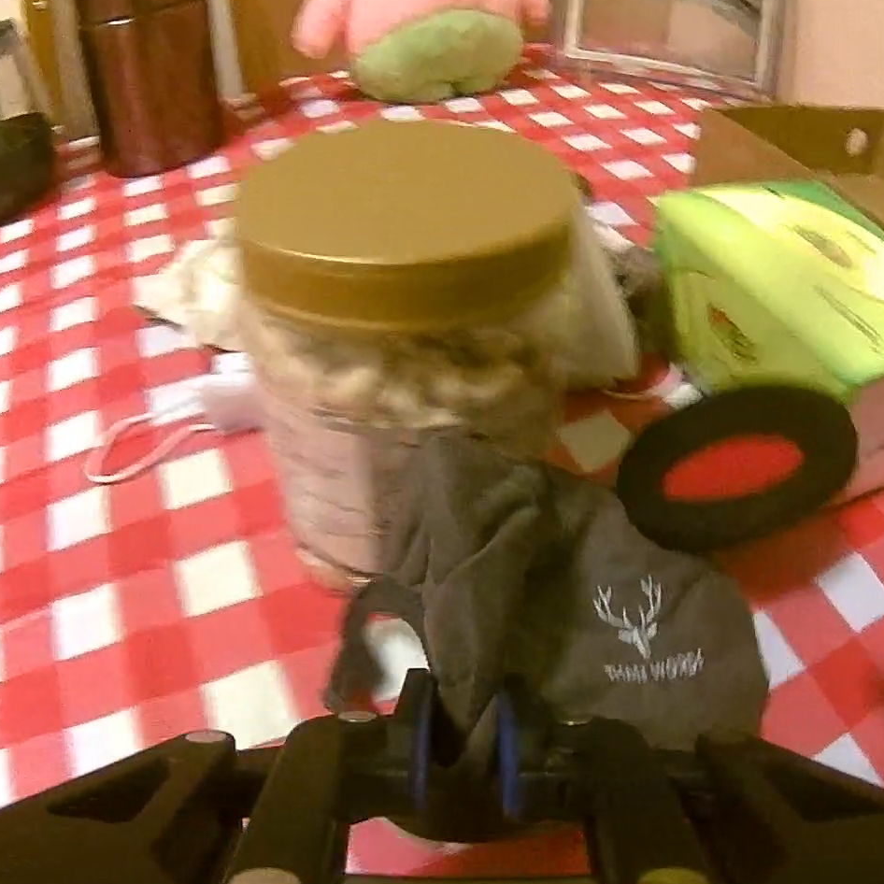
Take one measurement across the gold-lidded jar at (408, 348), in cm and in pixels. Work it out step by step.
Actual span ≈ 8.0 cm
Edges: (252, 360), (563, 338)
Apparent span = √((563 − 252)² + (360 − 338)²) = 312 px
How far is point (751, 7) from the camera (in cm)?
46.7
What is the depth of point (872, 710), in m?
0.202
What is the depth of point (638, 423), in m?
0.281
